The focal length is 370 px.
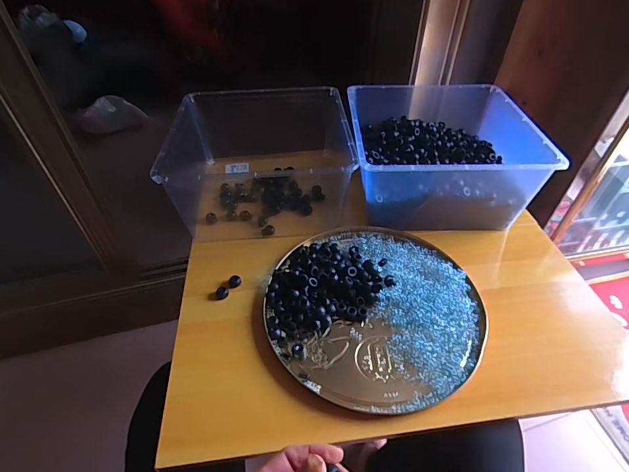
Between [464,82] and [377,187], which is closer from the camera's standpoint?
[377,187]

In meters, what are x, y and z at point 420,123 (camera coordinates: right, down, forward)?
(0.203, -0.216, 0.701)

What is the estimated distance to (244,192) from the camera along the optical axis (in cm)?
69.6

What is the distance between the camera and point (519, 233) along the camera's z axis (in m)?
0.665

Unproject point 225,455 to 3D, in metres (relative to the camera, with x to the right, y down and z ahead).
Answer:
(-0.097, 0.238, 0.397)

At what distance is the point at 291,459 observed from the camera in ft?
0.985

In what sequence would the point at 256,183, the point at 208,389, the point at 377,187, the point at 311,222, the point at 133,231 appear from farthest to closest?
the point at 133,231, the point at 256,183, the point at 311,222, the point at 377,187, the point at 208,389

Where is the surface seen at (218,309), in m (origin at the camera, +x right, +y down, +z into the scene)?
(-0.137, 0.106, 0.523)

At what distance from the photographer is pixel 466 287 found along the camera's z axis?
522 mm

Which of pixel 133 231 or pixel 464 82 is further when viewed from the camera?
pixel 133 231

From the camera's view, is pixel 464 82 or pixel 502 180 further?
pixel 464 82

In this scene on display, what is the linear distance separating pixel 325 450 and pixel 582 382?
35.8cm

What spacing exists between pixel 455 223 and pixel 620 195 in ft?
2.046

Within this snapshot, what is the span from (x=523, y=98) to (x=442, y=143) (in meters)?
0.225

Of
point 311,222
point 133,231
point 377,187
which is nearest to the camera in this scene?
point 377,187

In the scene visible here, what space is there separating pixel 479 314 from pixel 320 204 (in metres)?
0.322

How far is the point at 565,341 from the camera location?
498 mm

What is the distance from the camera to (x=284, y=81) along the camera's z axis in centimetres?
244.1

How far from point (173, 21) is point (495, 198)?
199.4cm

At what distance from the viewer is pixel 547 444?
2.706 feet

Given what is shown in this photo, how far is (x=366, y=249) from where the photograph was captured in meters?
0.576

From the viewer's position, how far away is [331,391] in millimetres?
434

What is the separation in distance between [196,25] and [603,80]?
1.961 meters
